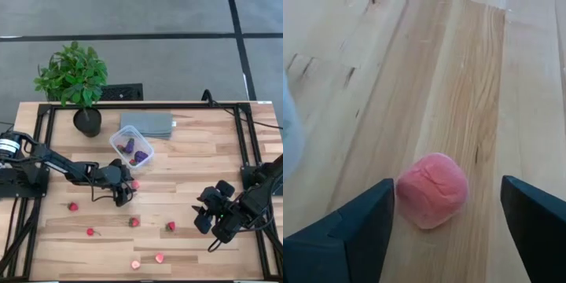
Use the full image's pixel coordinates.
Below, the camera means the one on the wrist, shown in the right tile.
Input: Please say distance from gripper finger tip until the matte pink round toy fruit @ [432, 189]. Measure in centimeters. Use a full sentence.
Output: From the end effector fingertips to the matte pink round toy fruit @ [432, 189] it is 0.6 centimeters.
